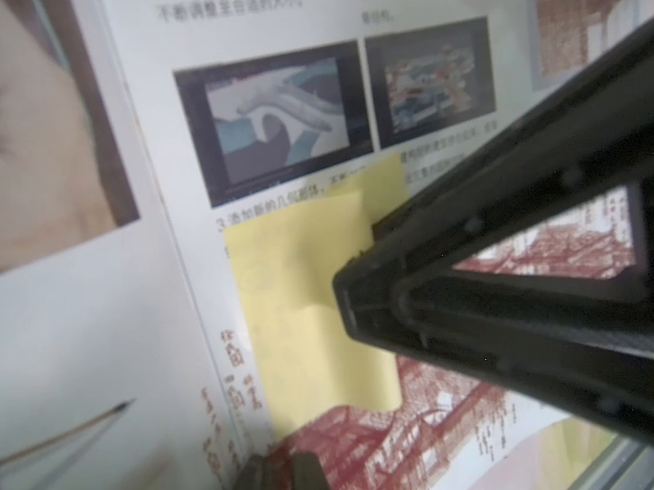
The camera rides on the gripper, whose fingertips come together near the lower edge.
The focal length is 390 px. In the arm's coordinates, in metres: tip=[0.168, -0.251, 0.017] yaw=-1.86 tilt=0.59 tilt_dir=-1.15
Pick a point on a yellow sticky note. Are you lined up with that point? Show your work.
Yellow sticky note: pixel (292, 289)
Where the gripper would land: (284, 477)
Offset right in the picture ≈ 0.001 m
Offset up in the picture ≈ 0.044 m
Picture right, in the arm's axes = (cos(yaw), sin(yaw)) = (cos(-1.86), sin(-1.86)) = (-0.285, -0.958)
Picture up, in the arm's axes = (-sin(yaw), cos(yaw)) = (0.958, -0.285)
Move = offset right × picture right + offset up × picture up = 0.001 × (-0.285, -0.958) + 0.044 × (0.958, -0.285) = (0.042, -0.013) m
Target = tip + move = (0.168, -0.251) + (0.042, -0.013) = (0.210, -0.264) m
Length of the move = √(0.042² + (-0.013)²) = 0.044 m
Lined up (within 0.02 m)? 0.044 ≥ 0.02, so no
